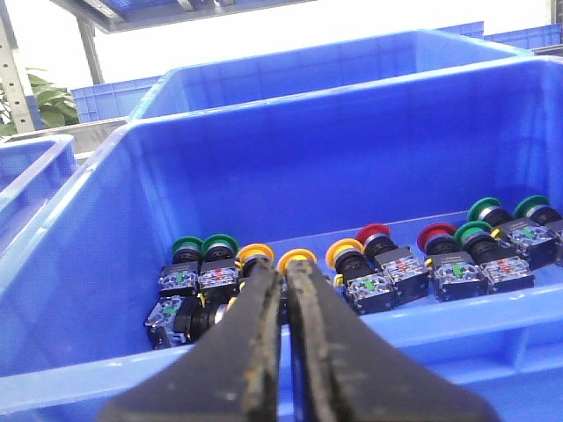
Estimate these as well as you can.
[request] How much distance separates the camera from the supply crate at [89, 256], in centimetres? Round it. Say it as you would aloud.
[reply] twenty-eight centimetres
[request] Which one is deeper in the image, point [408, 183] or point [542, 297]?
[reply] point [408, 183]
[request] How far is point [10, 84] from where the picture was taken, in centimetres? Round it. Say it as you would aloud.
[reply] one hundred thirteen centimetres
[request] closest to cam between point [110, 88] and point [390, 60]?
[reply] point [390, 60]
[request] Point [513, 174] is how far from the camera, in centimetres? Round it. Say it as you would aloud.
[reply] forty-six centimetres
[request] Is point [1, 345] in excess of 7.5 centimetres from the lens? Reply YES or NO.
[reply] YES
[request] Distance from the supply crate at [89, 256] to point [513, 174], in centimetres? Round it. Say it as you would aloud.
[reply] forty-two centimetres
